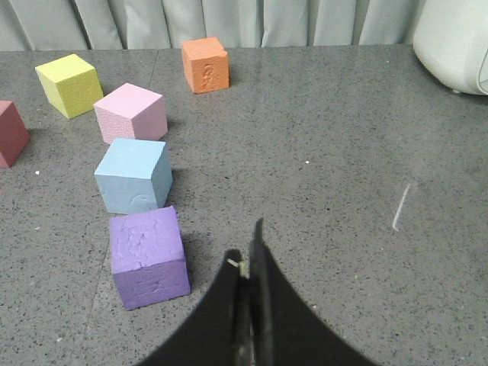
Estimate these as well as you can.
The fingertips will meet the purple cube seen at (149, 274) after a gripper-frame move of 8.0 cm to the left, 11.6 cm down and 16.5 cm forward.
